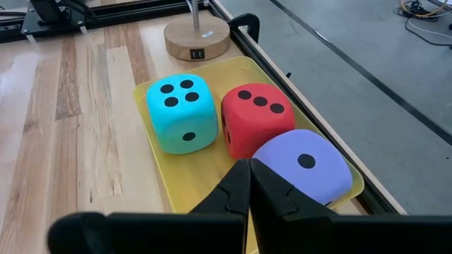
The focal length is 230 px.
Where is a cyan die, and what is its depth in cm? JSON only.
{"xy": [179, 99], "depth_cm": 27.9}
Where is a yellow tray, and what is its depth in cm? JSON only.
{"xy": [193, 171], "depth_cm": 30.8}
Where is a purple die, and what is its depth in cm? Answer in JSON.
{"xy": [304, 158], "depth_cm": 22.9}
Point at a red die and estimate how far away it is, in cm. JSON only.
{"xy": [258, 118], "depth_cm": 26.2}
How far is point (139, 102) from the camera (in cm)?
38.3
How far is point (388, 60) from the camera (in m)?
1.950
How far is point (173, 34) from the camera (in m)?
0.474
